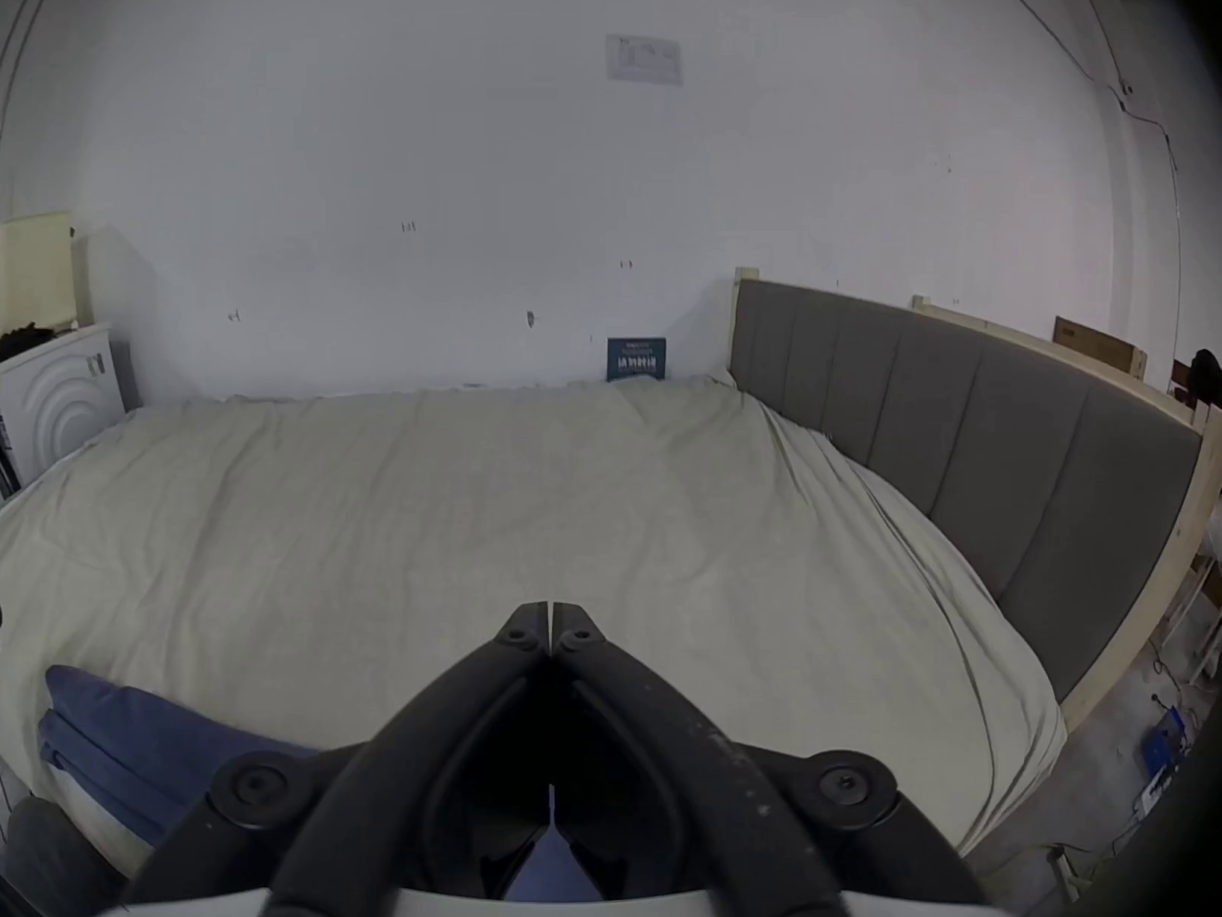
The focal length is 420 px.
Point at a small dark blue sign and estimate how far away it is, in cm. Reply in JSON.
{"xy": [630, 356], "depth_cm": 121.6}
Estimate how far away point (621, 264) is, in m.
1.118
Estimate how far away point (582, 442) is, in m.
0.774
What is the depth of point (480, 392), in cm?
108.1
